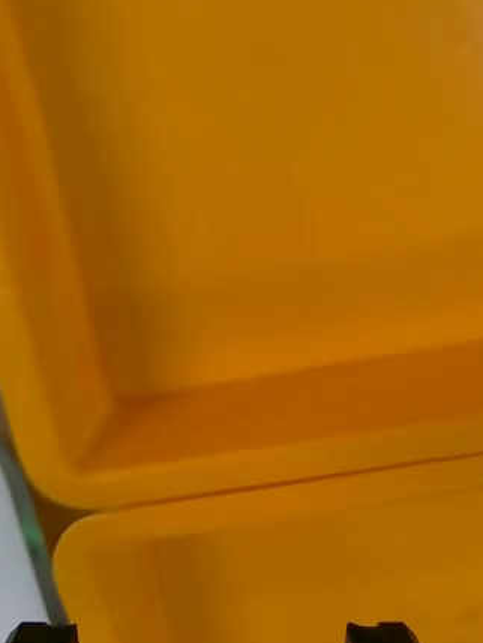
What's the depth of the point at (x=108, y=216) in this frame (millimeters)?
265 millimeters
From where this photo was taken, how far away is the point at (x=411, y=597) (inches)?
12.2 inches
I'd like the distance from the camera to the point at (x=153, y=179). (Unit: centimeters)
26.1 centimeters
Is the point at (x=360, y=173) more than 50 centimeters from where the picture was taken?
Nope
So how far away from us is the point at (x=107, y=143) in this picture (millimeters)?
258 millimeters
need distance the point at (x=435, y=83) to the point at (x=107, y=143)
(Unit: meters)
0.139 meters
